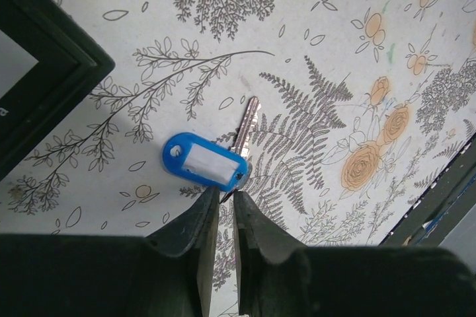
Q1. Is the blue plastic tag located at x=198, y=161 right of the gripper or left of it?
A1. Looks like left.

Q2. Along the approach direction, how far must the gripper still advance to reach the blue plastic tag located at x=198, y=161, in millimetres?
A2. 9 mm from the fingertips.

